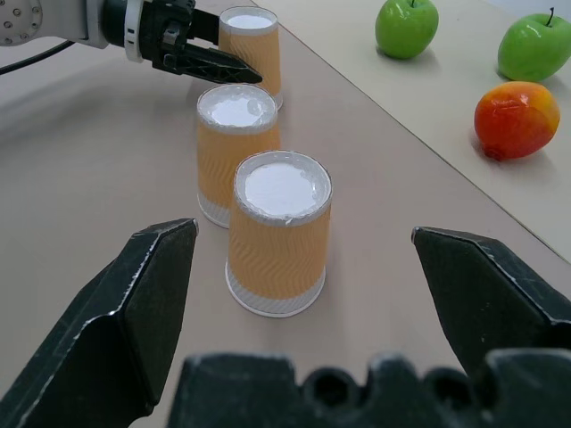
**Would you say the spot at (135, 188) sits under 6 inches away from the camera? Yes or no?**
No.

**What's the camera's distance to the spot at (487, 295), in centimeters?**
About 7.1 centimeters.

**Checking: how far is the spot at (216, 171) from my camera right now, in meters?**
About 0.235 meters.

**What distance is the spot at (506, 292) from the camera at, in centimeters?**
About 6.6 centimeters.

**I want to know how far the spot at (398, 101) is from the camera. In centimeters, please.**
About 40.3 centimeters.

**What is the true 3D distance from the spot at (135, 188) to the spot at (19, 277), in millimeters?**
About 101 millimeters.

